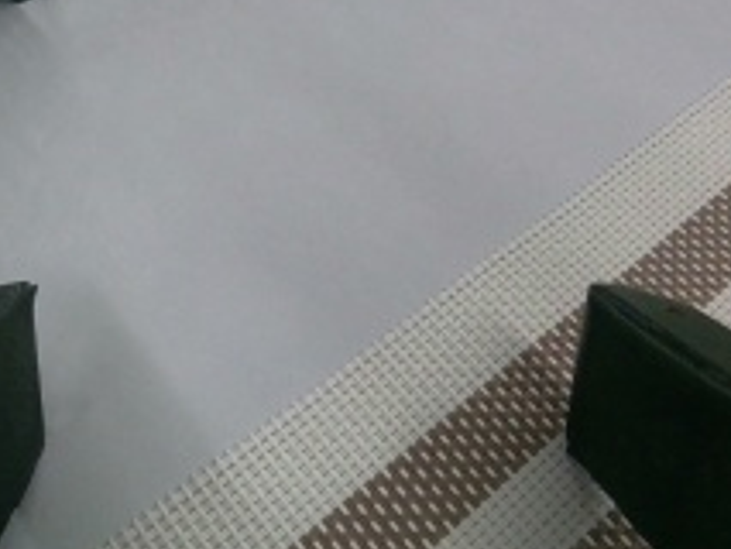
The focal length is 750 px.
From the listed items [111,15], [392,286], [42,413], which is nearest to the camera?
[42,413]

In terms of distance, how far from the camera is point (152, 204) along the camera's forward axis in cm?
11.7

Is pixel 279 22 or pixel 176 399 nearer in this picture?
pixel 176 399

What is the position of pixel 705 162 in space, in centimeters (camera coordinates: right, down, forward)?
(5.7, -1.9, 13.8)

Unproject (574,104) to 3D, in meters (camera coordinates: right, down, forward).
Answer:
(0.037, -0.030, 0.141)

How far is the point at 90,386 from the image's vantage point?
0.101 meters

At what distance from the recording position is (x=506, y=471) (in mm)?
105

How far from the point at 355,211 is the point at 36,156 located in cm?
5.4

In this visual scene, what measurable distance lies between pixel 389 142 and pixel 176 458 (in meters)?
0.065

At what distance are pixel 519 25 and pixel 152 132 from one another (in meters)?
0.074

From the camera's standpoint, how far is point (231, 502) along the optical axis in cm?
9.6

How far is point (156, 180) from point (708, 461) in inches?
3.41

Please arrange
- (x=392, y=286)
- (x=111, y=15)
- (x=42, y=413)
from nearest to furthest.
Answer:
(x=42, y=413) → (x=392, y=286) → (x=111, y=15)

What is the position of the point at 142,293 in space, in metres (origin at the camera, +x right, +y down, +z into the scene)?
(-0.034, 0.003, 0.109)

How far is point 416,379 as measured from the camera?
0.109 m

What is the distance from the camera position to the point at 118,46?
0.133 metres

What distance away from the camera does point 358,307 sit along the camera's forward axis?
11.4cm

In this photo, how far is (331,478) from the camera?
0.328 ft

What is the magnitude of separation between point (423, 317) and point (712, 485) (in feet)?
0.161

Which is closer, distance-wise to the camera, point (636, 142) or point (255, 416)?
point (255, 416)

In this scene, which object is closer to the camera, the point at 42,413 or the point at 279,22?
the point at 42,413

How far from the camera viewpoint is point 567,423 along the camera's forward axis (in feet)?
0.353
